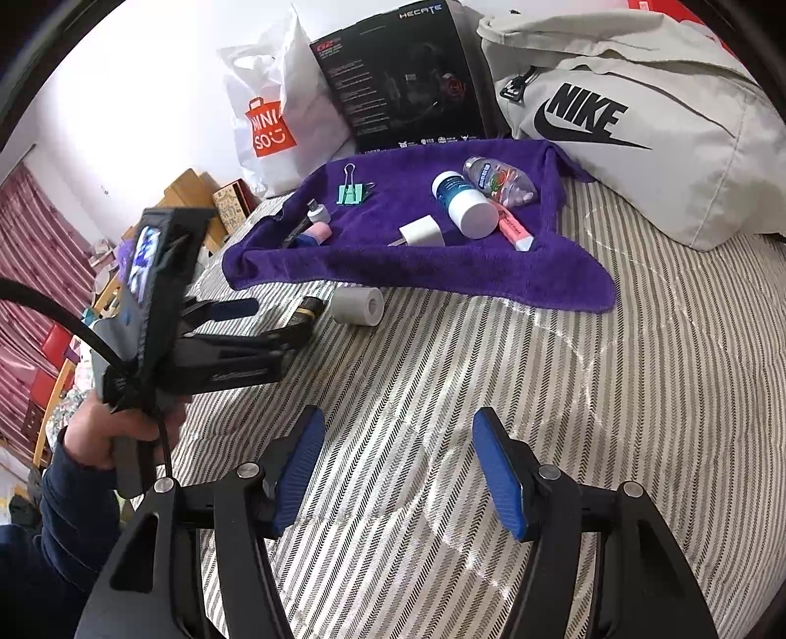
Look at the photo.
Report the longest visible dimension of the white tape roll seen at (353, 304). around 4.2 cm
